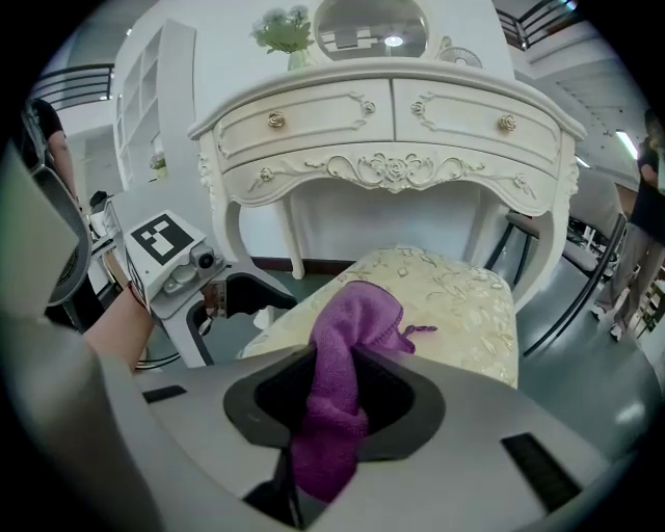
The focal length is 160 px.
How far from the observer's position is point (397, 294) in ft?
0.578

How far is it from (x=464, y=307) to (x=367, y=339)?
0.432 ft

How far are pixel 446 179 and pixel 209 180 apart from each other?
0.554m

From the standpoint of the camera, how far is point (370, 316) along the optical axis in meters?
0.111

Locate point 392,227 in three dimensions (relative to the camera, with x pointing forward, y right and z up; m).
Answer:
(0.720, 0.277, 0.195)

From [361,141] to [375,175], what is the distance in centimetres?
6.7

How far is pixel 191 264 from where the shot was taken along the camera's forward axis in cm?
13.9

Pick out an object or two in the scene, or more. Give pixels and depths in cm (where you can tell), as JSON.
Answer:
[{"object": "round mirror", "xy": [369, 25]}, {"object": "white dressing table", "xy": [395, 136], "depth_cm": 21.7}]

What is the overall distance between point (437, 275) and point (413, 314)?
0.086 metres

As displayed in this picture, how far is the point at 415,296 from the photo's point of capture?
6.70 inches

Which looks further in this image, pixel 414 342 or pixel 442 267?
pixel 442 267

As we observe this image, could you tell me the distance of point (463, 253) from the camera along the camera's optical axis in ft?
2.261

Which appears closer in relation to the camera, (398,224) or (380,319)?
(380,319)

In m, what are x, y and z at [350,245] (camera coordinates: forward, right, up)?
(0.831, 0.084, 0.115)

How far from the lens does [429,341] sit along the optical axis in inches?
4.82

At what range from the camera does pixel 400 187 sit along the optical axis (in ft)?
0.855

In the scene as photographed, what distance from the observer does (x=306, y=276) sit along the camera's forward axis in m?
0.959

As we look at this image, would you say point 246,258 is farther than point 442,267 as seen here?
Yes
